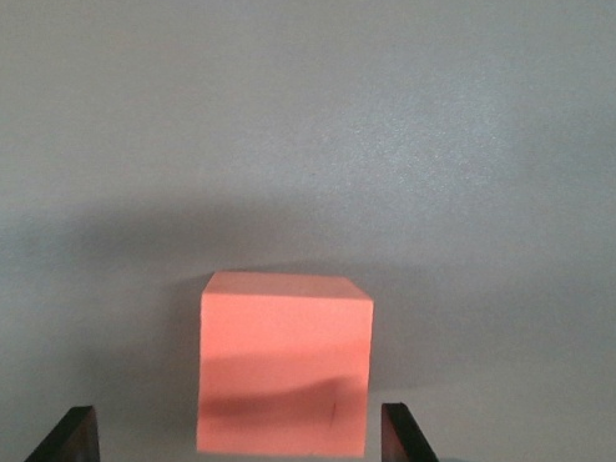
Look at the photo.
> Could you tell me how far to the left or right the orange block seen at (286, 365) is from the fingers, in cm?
Best guess: 1.6 centimetres to the right.
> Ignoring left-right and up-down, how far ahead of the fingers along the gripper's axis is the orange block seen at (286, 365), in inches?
0.5 inches along the approach axis.
